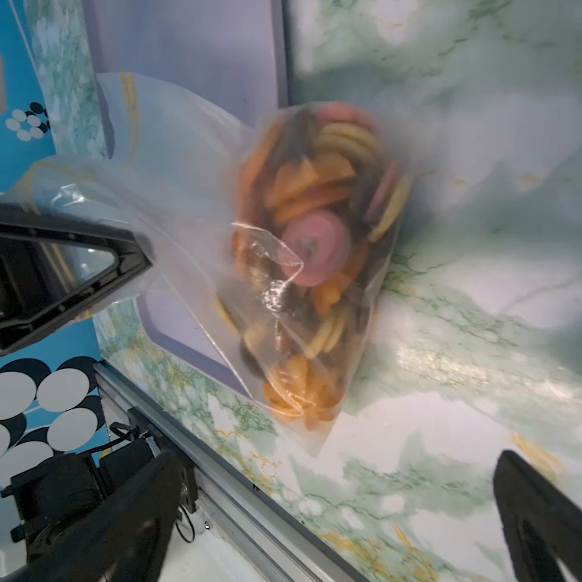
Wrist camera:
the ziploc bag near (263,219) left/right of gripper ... Left.
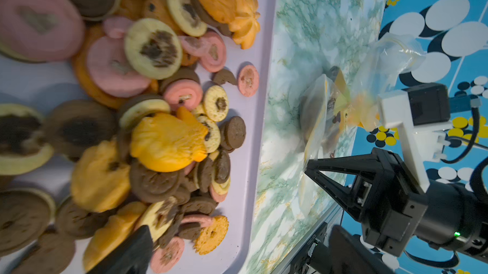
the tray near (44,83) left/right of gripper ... Left.
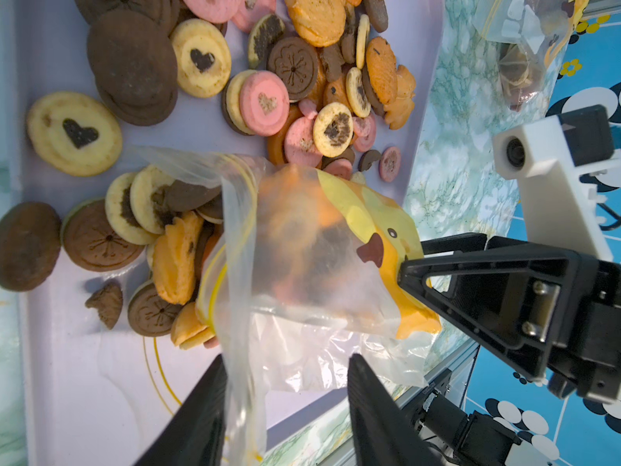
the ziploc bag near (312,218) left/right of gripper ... Right.
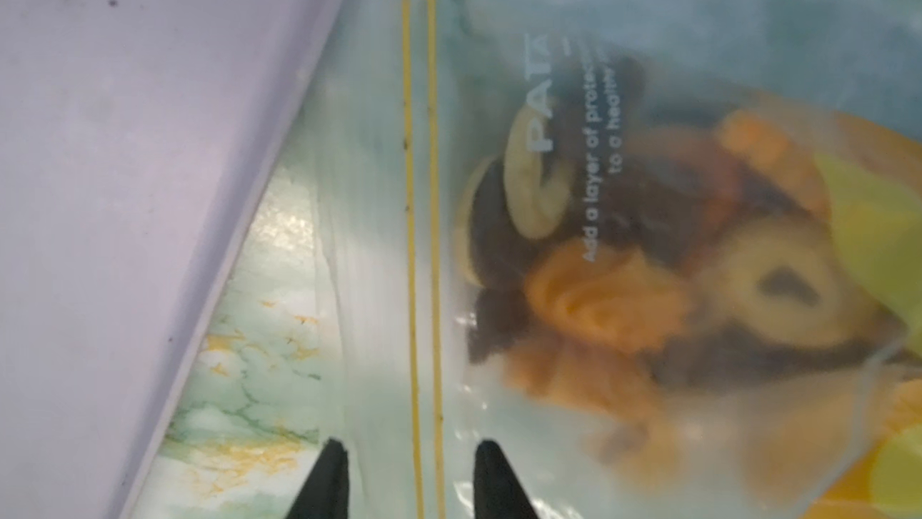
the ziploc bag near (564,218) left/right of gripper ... Right.
